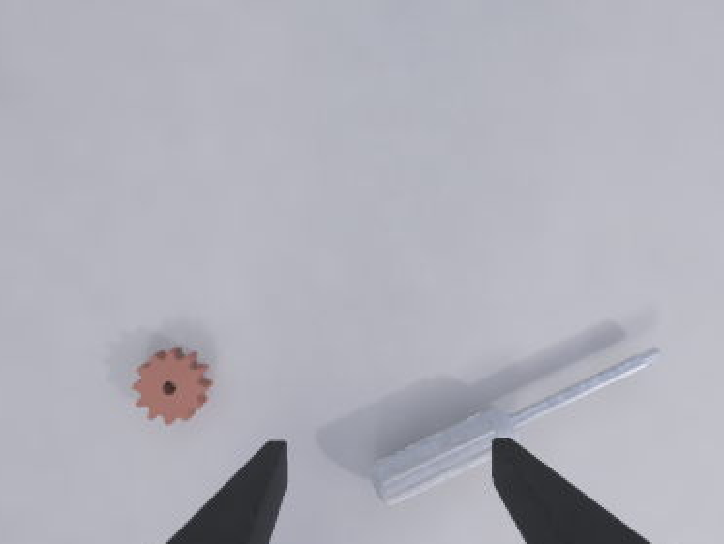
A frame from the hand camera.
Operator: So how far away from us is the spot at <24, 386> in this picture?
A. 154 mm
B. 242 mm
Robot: B. 242 mm
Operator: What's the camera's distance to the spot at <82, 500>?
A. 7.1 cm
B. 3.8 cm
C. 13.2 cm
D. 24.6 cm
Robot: D. 24.6 cm
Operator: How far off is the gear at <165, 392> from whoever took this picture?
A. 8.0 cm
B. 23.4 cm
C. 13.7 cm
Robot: B. 23.4 cm
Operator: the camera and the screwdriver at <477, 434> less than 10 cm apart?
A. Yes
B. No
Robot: B. No
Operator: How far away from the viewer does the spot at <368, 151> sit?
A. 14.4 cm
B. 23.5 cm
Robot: B. 23.5 cm
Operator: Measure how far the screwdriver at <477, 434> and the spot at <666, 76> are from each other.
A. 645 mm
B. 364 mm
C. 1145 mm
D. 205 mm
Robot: D. 205 mm
